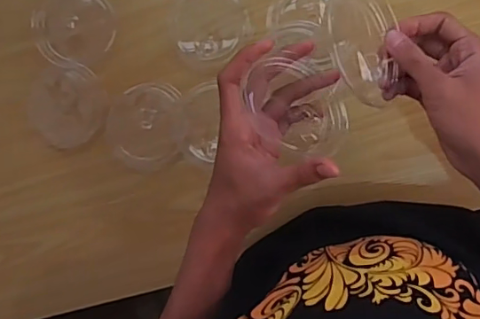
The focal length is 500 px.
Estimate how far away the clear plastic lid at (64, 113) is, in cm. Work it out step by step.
Edge pixels: (69, 64), (69, 151)
Physical size ≈ 9.6 cm
Size in pixels = 151 - 64 = 87 px
Distance from the camera = focal length * physical size / size in pixels = 500 * 9.6 / 87 = 55.2 cm
